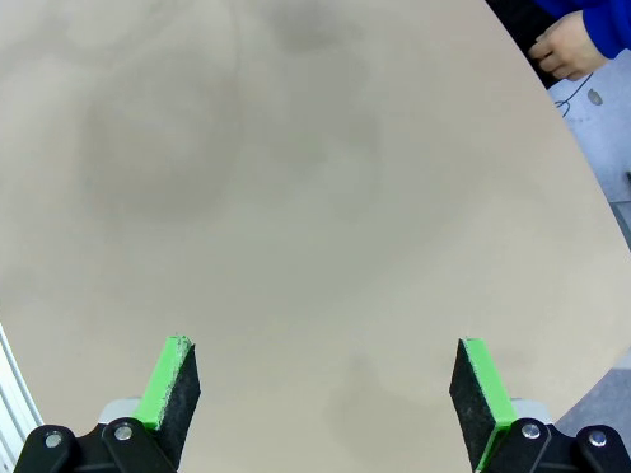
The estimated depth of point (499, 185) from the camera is 432 mm.
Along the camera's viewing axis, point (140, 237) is 362 mm out.
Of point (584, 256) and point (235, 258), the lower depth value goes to point (235, 258).
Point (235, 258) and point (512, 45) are 395 mm apart.
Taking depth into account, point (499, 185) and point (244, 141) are 247 mm apart.
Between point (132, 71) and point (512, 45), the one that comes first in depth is point (132, 71).
